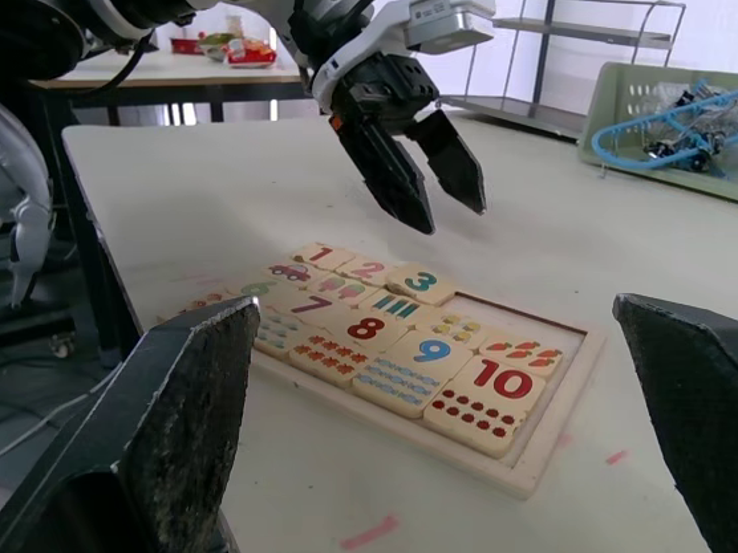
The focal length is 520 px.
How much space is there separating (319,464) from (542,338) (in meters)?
0.136

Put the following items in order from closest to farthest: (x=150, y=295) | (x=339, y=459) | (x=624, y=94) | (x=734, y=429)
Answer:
1. (x=734, y=429)
2. (x=339, y=459)
3. (x=150, y=295)
4. (x=624, y=94)

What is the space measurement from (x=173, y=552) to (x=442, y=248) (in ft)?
1.029

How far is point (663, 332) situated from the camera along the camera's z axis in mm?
85

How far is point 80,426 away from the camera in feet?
0.200

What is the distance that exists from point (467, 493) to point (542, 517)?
25 millimetres

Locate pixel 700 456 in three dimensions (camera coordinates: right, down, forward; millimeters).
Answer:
(49, 27, 74)

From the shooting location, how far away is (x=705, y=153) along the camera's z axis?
0.534m

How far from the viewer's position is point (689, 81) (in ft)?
2.231

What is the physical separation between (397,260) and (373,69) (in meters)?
0.121

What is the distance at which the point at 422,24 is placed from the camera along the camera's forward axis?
28.2cm

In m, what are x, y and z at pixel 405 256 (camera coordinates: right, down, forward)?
(0.024, -0.013, 0.352)

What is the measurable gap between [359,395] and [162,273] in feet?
0.563

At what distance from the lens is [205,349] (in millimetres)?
78

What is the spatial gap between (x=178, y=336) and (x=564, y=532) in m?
0.147

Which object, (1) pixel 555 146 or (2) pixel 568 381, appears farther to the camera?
(1) pixel 555 146

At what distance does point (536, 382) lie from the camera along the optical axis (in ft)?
0.745

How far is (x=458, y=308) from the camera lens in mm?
292

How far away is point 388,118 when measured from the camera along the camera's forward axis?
34.3cm

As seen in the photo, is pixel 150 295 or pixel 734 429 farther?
pixel 150 295

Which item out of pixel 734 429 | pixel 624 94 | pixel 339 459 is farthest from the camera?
pixel 624 94

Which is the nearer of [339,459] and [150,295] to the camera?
[339,459]

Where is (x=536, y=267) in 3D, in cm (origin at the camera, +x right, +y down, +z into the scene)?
(11.2, -0.6, 34.2)
